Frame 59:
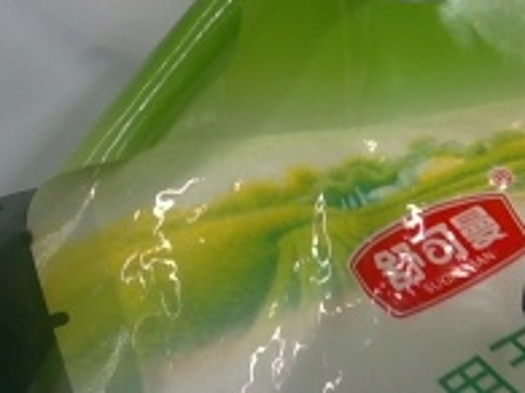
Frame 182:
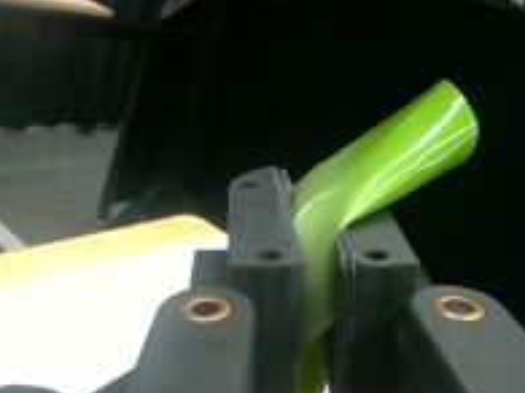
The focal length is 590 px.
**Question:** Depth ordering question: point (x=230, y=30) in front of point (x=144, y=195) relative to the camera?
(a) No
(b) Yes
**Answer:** b

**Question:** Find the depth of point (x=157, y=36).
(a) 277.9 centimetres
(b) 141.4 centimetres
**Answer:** b

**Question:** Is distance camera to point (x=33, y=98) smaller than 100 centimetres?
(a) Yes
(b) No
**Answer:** b

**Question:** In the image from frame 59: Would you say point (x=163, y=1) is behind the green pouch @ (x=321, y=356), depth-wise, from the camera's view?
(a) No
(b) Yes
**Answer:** b

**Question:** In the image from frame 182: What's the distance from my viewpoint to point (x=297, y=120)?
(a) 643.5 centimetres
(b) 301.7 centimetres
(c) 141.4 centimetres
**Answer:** c

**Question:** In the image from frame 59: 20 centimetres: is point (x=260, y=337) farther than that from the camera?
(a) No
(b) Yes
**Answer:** a

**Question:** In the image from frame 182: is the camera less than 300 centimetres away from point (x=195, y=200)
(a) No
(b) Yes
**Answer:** b

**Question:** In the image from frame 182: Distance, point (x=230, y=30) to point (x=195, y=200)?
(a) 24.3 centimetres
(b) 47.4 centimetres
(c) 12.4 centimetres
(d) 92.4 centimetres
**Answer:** b

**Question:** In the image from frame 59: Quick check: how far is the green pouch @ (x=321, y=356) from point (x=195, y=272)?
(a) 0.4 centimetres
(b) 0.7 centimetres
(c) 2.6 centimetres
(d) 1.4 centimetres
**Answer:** c

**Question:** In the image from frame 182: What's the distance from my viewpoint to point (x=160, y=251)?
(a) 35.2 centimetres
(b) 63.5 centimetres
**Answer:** b

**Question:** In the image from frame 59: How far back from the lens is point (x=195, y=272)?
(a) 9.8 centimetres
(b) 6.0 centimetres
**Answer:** a

